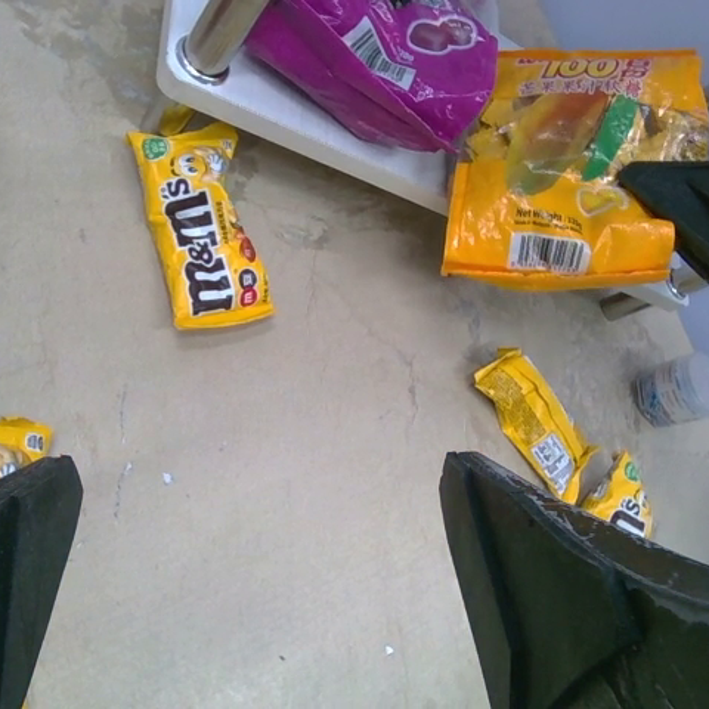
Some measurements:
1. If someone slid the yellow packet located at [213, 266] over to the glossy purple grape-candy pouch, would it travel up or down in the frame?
Up.
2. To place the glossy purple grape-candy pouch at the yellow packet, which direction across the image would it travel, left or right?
Left.
